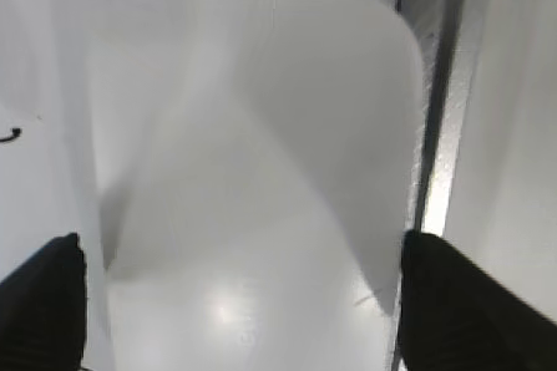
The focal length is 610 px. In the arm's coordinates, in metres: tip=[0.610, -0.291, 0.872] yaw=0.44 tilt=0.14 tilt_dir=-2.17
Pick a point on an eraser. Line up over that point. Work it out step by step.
Eraser: pixel (256, 192)
Where the gripper would land: (244, 244)
Error right in the picture ≈ 0.001 m
Error up in the picture ≈ 0.013 m
Picture right, in the arm's axes = (cos(yaw), sin(yaw)) = (cos(0.44), sin(0.44)) = (0.905, 0.426)
Picture up, in the arm's axes = (-sin(yaw), cos(yaw)) = (-0.426, 0.905)
Move = error right × picture right + error up × picture up = 0.001 × (0.905, 0.426) + 0.013 × (-0.426, 0.905) = (-0.005, 0.012) m
Goal = tip + move = (0.610, -0.291) + (-0.005, 0.012) = (0.605, -0.279) m
Length of the move = √((-0.005)² + 0.012²) = 0.013 m
Lined up to begin with (within 0.02 m)? 0.013 < 0.02, so yes
